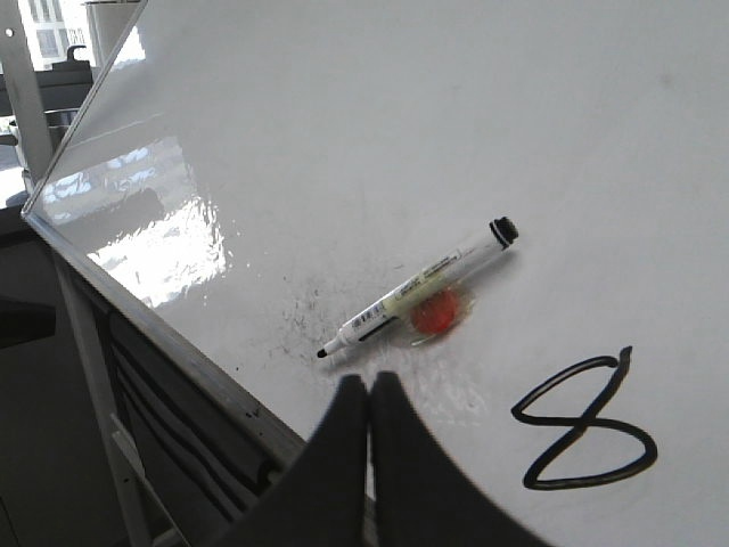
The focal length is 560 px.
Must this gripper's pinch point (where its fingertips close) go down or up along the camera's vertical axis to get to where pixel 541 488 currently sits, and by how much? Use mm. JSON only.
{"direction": "down", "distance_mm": 66}

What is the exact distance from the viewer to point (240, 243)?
457 mm

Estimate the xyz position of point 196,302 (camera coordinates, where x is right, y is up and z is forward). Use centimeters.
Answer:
(-14.3, -3.4, 46.3)

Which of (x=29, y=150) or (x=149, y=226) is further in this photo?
(x=29, y=150)

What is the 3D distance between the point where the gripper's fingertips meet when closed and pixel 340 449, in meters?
0.036

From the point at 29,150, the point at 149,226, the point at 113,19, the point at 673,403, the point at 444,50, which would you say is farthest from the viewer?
the point at 113,19

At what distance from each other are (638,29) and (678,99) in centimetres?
5.2

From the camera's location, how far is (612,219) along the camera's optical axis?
0.872ft

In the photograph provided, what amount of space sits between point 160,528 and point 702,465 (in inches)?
47.37

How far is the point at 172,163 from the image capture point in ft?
1.914

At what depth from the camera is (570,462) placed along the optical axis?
0.240 m

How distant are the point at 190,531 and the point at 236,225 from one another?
484 mm

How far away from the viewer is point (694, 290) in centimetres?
23.3

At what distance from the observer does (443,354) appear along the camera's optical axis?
0.300m

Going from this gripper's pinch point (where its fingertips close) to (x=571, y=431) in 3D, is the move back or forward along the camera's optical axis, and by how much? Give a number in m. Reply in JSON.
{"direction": "forward", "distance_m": 0.127}

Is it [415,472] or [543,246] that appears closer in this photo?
[415,472]

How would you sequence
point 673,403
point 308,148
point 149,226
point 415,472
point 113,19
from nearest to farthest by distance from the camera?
1. point 415,472
2. point 673,403
3. point 308,148
4. point 149,226
5. point 113,19

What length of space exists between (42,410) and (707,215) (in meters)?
1.028

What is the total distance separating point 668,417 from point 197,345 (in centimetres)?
33.4

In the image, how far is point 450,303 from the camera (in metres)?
0.304

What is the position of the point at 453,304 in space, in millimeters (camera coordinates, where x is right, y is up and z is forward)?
(47, -24, 305)

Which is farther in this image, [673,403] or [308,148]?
[308,148]

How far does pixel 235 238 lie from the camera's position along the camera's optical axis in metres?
0.463

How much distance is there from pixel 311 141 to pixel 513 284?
22.4 cm

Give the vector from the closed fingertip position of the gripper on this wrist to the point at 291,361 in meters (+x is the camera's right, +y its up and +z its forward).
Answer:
(-0.052, -0.034, 0.253)

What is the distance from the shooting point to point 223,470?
0.560 meters

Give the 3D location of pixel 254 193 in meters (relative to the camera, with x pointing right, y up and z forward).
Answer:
(-0.096, 0.058, 0.469)
